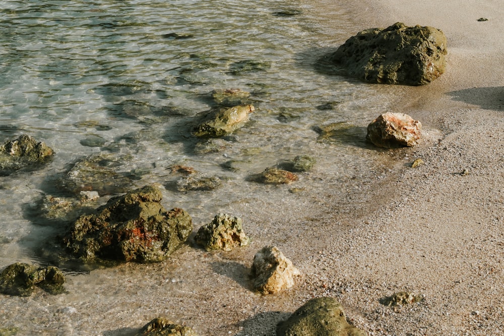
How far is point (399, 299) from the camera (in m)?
4.109
